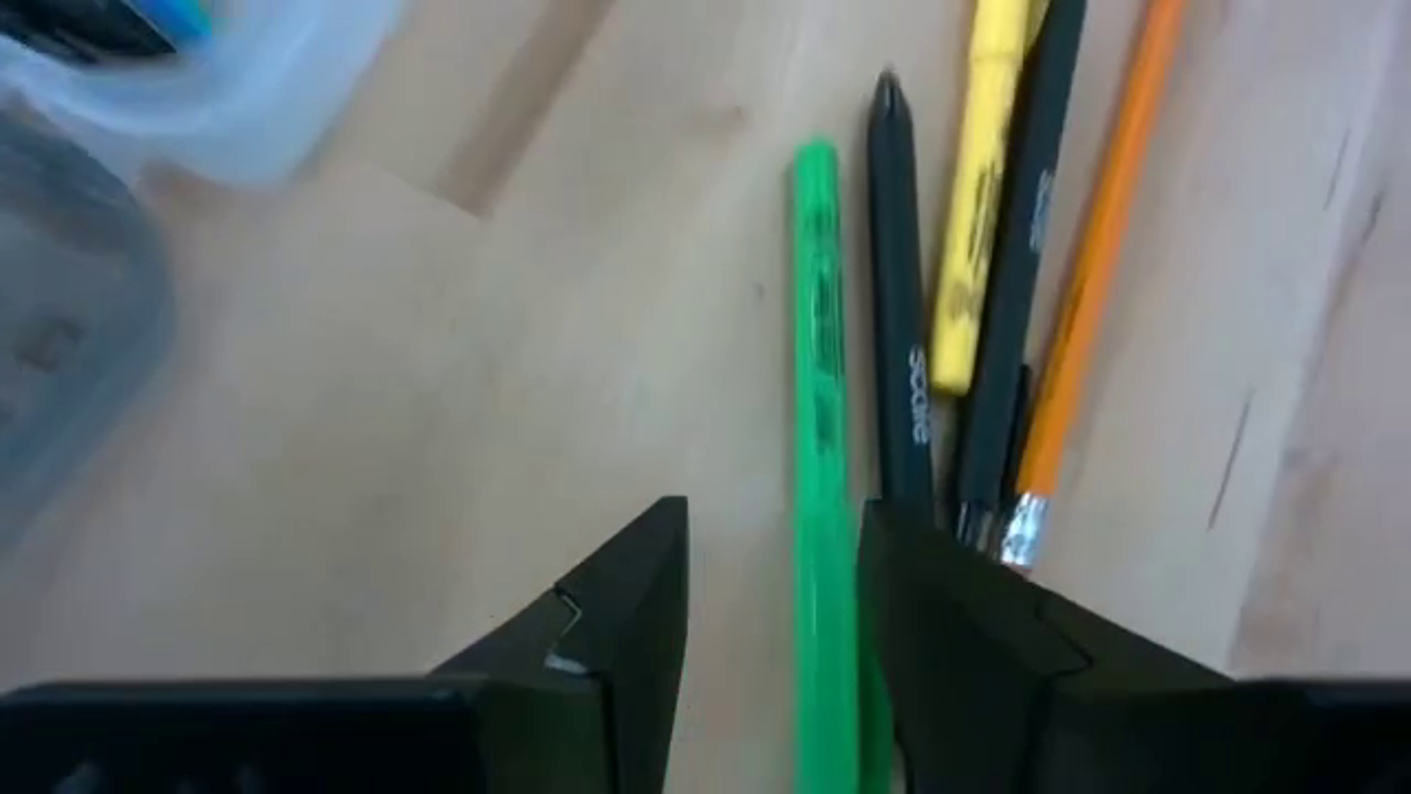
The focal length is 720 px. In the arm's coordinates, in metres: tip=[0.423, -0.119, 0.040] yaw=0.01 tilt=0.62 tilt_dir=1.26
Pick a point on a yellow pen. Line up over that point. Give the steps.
Yellow pen: at (982, 201)
Going straight down, the gripper lands at: (730, 539)
Gap right in the picture ≈ 0.053 m
Gap up in the picture ≈ 0.070 m
Picture right, in the arm's axes = (cos(yaw), sin(yaw)) = (cos(0.01), sin(0.01)) = (1.000, 0.010)
Picture up, in the arm's axes = (-sin(yaw), cos(yaw)) = (-0.010, 1.000)
Move = gap right × picture right + gap up × picture up = 0.053 × (1.000, 0.010) + 0.070 × (-0.010, 1.000) = (0.052, 0.071) m
Target = tip + move = (0.423, -0.119) + (0.052, 0.071) = (0.475, -0.048) m
Distance to move = √(0.052² + 0.071²) = 0.088 m
Lined up before the move (within 0.02 m)? 0.088 ≥ 0.02, so no
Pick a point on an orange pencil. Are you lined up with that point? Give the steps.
Orange pencil: at (1092, 265)
Going straight down, the gripper lands at: (730, 539)
Gap right in the picture ≈ 0.083 m
Gap up in the picture ≈ 0.060 m
Picture right, in the arm's axes = (cos(yaw), sin(yaw)) = (cos(0.01), sin(0.01)) = (1.000, 0.010)
Picture up, in the arm's axes = (-sin(yaw), cos(yaw)) = (-0.010, 1.000)
Move = gap right × picture right + gap up × picture up = 0.083 × (1.000, 0.010) + 0.060 × (-0.010, 1.000) = (0.082, 0.061) m
Target = tip + move = (0.423, -0.119) + (0.082, 0.061) = (0.505, -0.058) m
Distance to move = √(0.082² + 0.061²) = 0.102 m
Lined up (within 0.02 m)? 0.102 ≥ 0.02, so no
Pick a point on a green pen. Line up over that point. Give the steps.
Green pen: at (816, 444)
Going straight down, the gripper lands at: (730, 539)
Gap right in the picture ≈ 0.015 m
Gap up in the picture ≈ 0.018 m
Picture right, in the arm's axes = (cos(yaw), sin(yaw)) = (cos(0.01), sin(0.01)) = (1.000, 0.010)
Picture up, in the arm's axes = (-sin(yaw), cos(yaw)) = (-0.010, 1.000)
Move = gap right × picture right + gap up × picture up = 0.015 × (1.000, 0.010) + 0.018 × (-0.010, 1.000) = (0.015, 0.018) m
Target = tip + move = (0.423, -0.119) + (0.015, 0.018) = (0.438, -0.101) m
Distance to move = √(0.015² + 0.018²) = 0.023 m
Lined up before the move (within 0.02 m)? 0.023 ≥ 0.02, so no
